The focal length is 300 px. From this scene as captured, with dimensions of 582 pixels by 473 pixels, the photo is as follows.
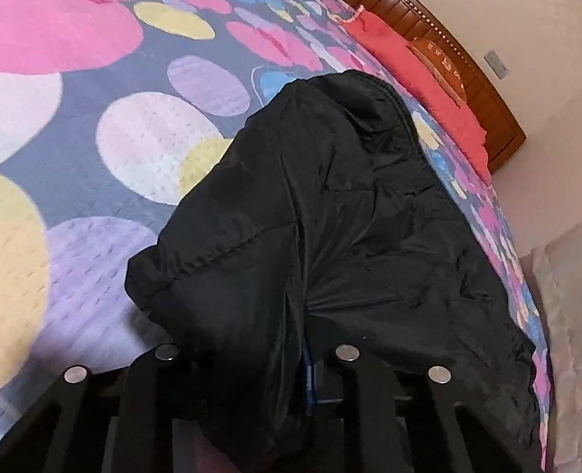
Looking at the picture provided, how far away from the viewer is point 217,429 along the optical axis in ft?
0.306

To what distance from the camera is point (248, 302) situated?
0.100 m

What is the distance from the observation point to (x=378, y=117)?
224 mm

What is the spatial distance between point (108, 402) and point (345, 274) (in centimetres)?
14.4

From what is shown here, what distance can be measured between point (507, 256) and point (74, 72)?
1073 mm

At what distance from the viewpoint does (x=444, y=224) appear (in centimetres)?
26.0

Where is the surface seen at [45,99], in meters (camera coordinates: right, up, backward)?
(-0.142, 0.080, -0.121)

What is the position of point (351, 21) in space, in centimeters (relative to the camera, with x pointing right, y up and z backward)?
(31.1, 98.6, -114.2)

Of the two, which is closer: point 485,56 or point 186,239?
point 186,239

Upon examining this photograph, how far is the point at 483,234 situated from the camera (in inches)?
24.17

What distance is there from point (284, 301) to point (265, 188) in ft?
0.181

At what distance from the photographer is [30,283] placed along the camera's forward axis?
0.290 feet

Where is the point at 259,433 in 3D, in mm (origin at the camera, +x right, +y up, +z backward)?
(-9, -68, -88)

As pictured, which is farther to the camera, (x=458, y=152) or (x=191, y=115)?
(x=458, y=152)

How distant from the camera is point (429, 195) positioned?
0.263 metres

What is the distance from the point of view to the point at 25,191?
0.324 feet

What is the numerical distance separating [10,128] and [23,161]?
0.085 ft

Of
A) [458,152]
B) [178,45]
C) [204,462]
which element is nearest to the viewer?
[204,462]

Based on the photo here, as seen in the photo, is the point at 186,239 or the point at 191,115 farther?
the point at 191,115

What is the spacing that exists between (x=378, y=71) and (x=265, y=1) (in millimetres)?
481

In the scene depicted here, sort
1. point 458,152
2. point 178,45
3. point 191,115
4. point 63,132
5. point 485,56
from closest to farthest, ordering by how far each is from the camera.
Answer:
point 63,132, point 191,115, point 178,45, point 458,152, point 485,56

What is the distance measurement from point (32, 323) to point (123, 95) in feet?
0.499

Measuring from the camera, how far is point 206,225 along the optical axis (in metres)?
0.115
